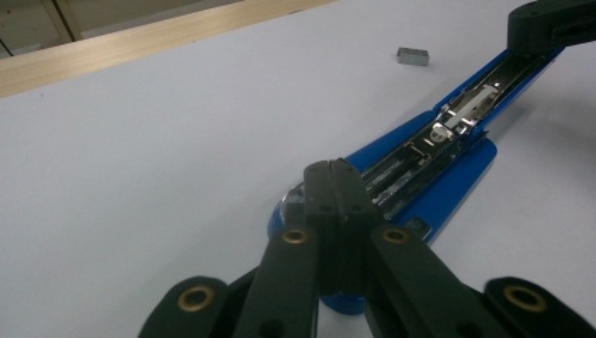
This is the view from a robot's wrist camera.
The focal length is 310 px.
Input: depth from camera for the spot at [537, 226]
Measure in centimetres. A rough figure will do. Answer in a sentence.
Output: In camera coordinates, the spot at [537, 226] has a depth of 15 cm.
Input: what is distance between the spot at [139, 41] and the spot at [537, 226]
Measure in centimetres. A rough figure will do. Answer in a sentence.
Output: The distance from the spot at [139, 41] to the spot at [537, 226] is 34 cm.
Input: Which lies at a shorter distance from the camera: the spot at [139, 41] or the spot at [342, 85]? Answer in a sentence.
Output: Of the spot at [139, 41] and the spot at [342, 85], the lower depth value goes to the spot at [342, 85].
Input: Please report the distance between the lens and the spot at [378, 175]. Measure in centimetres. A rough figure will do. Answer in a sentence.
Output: The spot at [378, 175] has a depth from the camera of 12 cm.
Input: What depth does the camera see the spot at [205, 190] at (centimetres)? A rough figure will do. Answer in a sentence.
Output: The range from the camera to the spot at [205, 190] is 15 cm.
